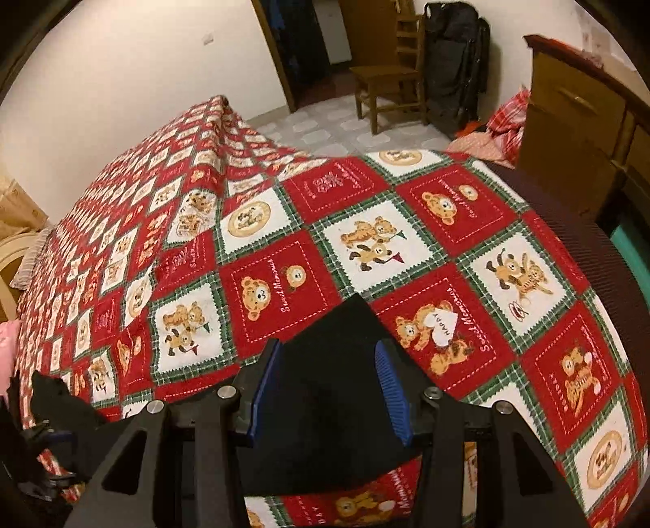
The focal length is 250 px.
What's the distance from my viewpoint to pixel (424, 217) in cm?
21.8 centimetres
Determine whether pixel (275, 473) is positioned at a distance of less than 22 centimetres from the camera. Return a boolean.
true
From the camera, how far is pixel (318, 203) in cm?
25.2 centimetres
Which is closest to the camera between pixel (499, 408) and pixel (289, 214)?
pixel (499, 408)
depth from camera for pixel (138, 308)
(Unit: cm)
25.8 centimetres
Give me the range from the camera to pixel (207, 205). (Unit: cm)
36.2 centimetres
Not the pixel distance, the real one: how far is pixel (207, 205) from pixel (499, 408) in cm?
42.7 centimetres
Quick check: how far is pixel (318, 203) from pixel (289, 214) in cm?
3.3 centimetres
